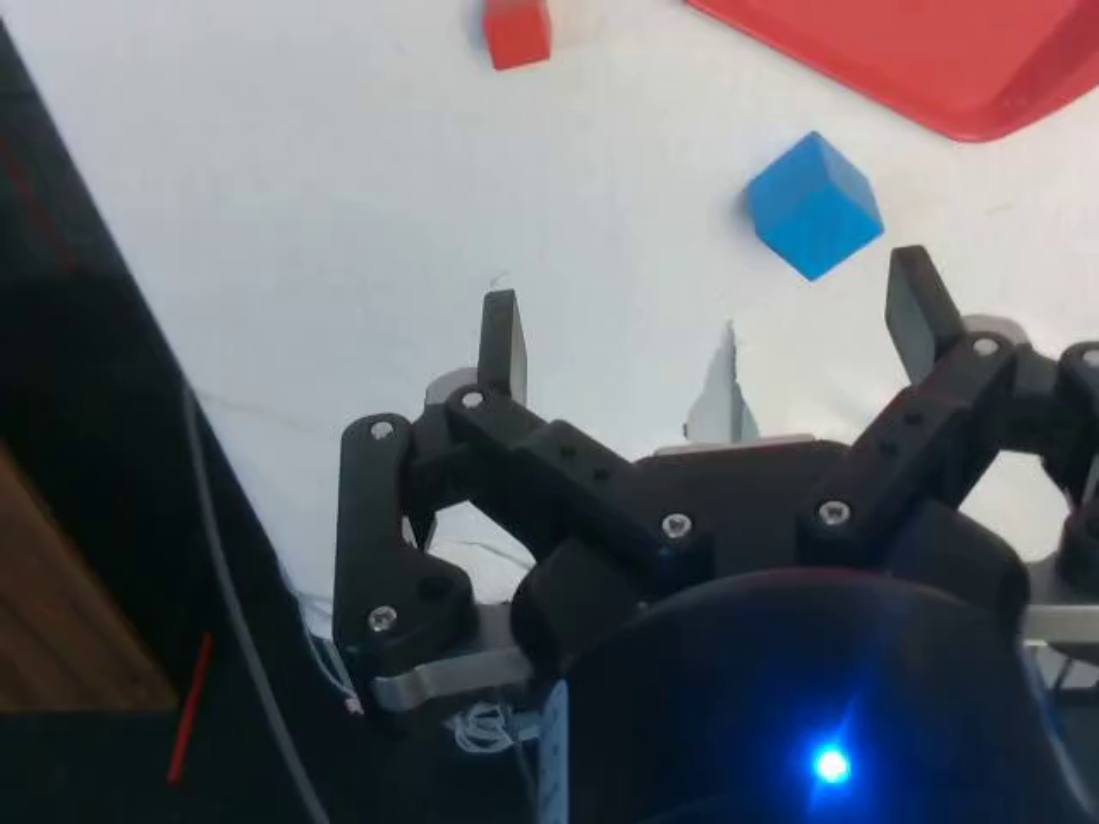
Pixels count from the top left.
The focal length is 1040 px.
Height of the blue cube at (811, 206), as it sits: 2.1 inches.
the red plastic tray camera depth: 21.4 inches.
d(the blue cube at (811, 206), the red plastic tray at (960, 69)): 4.0 inches.
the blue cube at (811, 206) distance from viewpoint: 21.7 inches.
